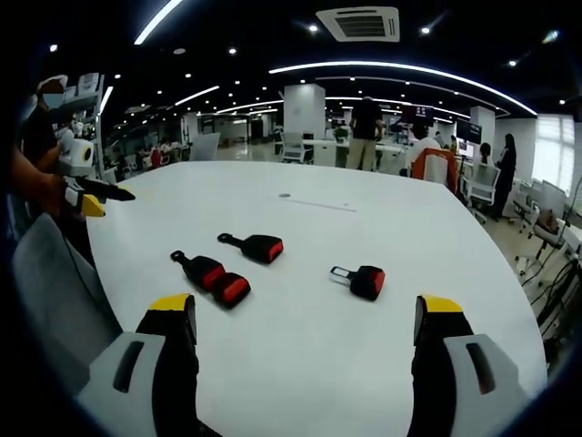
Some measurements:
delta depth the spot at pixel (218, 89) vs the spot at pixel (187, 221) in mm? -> ~4355 mm.
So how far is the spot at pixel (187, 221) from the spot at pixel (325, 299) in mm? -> ~443 mm.
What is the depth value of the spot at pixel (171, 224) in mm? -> ~483 mm.
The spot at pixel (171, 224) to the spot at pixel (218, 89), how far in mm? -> ~6329 mm.
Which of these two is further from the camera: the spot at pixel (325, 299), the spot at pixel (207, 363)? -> The spot at pixel (325, 299).
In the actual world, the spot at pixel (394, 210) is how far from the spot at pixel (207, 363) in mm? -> ~625 mm.
